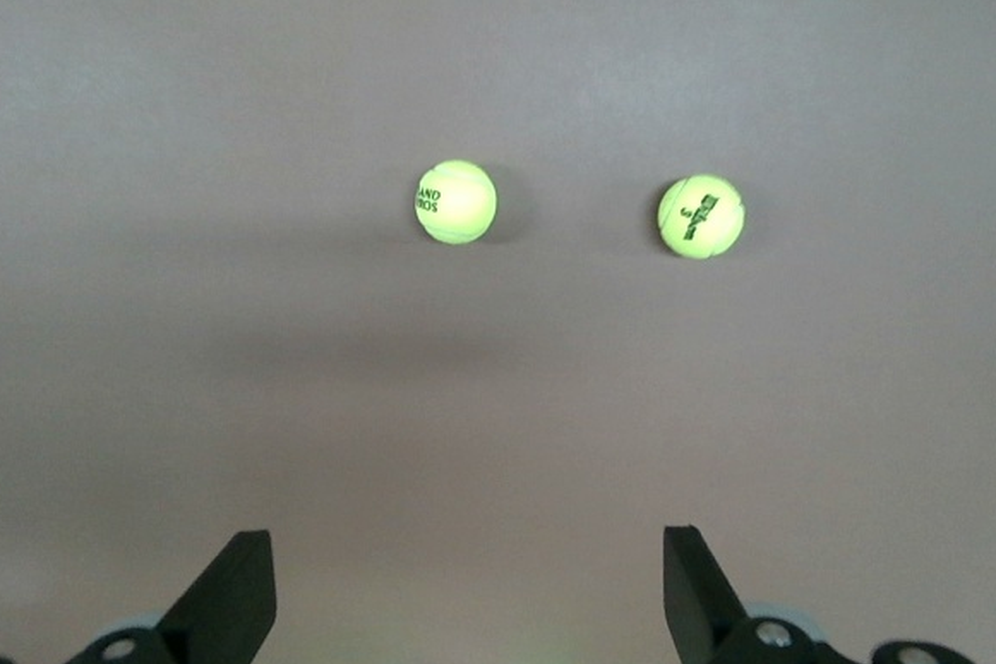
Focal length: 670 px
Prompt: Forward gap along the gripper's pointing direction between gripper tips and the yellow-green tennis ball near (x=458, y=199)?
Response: 374 millimetres in the pointing direction.

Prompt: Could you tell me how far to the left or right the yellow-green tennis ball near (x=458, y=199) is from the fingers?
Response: Best guess: 29 millimetres left.

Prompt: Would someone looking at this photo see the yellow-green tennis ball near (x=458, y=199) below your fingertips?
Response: No.

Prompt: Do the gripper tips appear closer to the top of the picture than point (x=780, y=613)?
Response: Yes.

